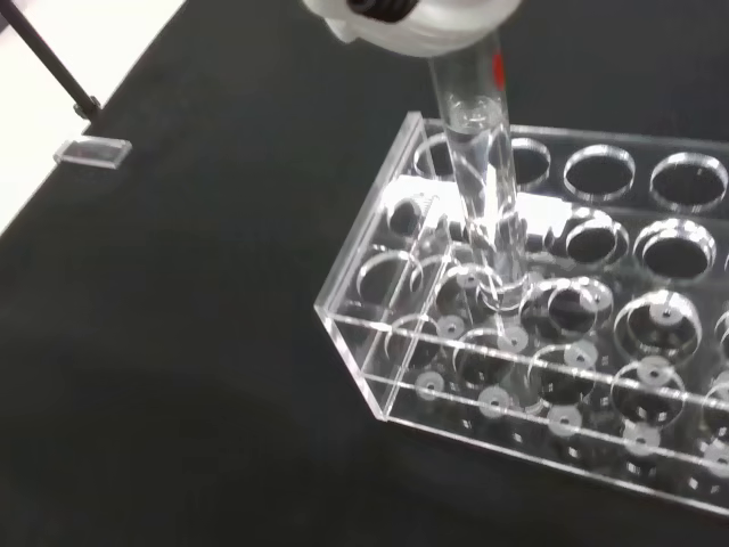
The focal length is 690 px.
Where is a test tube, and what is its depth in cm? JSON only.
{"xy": [467, 74], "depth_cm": 16.6}
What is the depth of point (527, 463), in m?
0.233
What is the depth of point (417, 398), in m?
0.255
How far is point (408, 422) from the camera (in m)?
0.251
